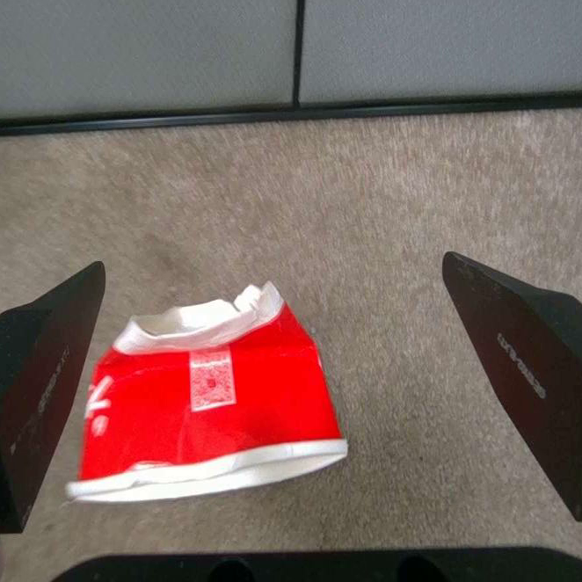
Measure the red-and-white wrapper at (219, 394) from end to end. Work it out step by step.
Physical size ≈ 15.5 cm
Endpoints: (84, 431), (321, 368)
Apparent size = √((321 − 84)² + (431 − 368)²) = 245 px
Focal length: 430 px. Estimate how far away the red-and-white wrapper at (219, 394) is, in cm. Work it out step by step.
Depth = focal length × physical size / apparent size = 430 × 15.5 / 245 = 27.2 cm
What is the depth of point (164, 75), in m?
0.405
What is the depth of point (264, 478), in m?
0.264
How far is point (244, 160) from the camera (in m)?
0.406
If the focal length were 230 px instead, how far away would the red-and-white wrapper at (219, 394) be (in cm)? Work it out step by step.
Depth = focal length × physical size / apparent size = 230 × 15.5 / 245 = 14.6 cm
